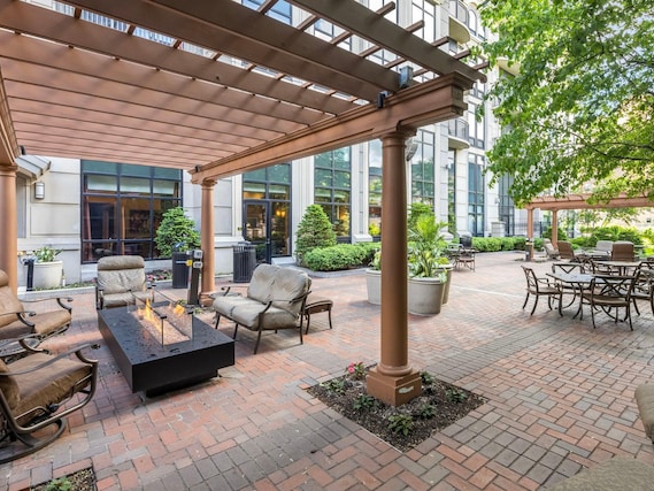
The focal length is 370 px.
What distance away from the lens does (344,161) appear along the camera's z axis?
1653 centimetres

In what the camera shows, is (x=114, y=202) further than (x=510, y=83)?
Yes

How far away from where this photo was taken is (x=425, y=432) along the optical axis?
3.03 meters

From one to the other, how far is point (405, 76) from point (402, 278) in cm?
188

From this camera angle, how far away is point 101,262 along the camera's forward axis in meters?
7.03

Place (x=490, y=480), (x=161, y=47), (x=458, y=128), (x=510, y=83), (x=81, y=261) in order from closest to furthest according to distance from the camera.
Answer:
1. (x=490, y=480)
2. (x=161, y=47)
3. (x=510, y=83)
4. (x=81, y=261)
5. (x=458, y=128)

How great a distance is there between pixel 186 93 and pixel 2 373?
8.84 ft

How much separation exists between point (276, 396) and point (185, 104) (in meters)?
3.20

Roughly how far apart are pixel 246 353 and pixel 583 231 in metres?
30.9

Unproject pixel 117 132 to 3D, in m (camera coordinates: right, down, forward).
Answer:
(-2.82, -1.52, 5.05)

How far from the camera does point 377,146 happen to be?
1777 cm

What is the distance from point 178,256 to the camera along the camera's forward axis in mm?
9628

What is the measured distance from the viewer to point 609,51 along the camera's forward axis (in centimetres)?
391

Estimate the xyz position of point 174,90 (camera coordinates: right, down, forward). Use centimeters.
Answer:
(-144, -147, 351)

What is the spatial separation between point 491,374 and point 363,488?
2495 mm

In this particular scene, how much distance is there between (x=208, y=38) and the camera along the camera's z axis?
8.25ft

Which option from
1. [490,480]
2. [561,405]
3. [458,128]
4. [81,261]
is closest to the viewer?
[490,480]

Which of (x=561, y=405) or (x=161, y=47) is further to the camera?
(x=561, y=405)

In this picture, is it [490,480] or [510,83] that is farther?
[510,83]

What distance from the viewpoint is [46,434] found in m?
3.07

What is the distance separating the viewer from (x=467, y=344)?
5.30 m

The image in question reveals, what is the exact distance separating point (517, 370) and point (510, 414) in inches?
47.1

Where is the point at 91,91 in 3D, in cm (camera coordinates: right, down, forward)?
(-221, -145, 352)
